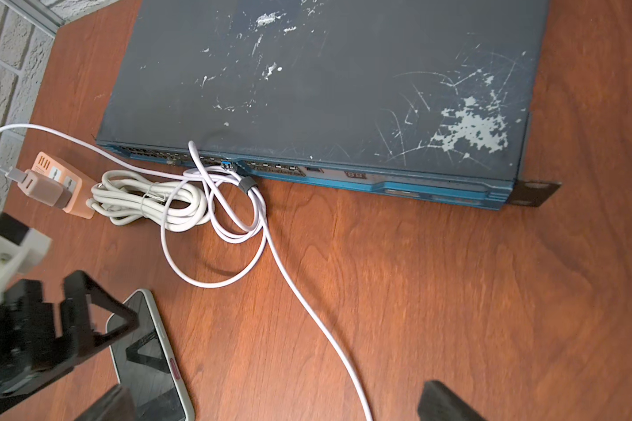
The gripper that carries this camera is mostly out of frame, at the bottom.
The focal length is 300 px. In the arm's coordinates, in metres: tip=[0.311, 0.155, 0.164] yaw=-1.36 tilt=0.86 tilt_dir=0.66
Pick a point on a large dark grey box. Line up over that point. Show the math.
Large dark grey box: pixel (327, 63)
Where the gripper would land: (372, 360)
Error right in the picture ≈ -0.010 m
Error up in the picture ≈ 0.220 m
Picture right, in the arm's axes = (cos(yaw), sin(yaw)) = (cos(-1.36), sin(-1.36)) = (0.209, -0.978)
Picture up, in the arm's axes = (-sin(yaw), cos(yaw)) = (0.978, 0.209)
Move = error right × picture right + error up × picture up = -0.010 × (0.209, -0.978) + 0.220 × (0.978, 0.209) = (0.213, 0.056) m
New position = tip + move = (0.311, 0.155) + (0.213, 0.056) = (0.524, 0.211) m
Length of the move = √(0.213² + 0.056²) = 0.220 m
Lined up before the move (within 0.02 m)? 0.220 ≥ 0.02, so no
